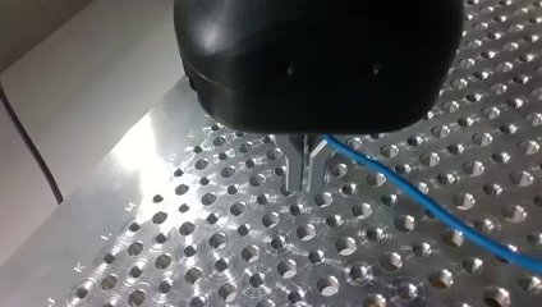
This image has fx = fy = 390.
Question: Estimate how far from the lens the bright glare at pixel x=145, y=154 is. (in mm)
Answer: 252 millimetres

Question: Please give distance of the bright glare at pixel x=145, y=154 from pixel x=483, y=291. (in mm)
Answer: 202 millimetres

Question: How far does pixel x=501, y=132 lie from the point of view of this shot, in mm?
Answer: 196 millimetres

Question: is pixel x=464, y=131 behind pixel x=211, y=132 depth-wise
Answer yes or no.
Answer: no

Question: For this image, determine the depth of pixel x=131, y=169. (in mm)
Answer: 246 millimetres

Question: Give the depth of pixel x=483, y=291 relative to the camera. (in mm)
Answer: 150 millimetres

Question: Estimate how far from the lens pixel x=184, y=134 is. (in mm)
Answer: 256 millimetres

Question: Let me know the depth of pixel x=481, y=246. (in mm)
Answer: 161 millimetres

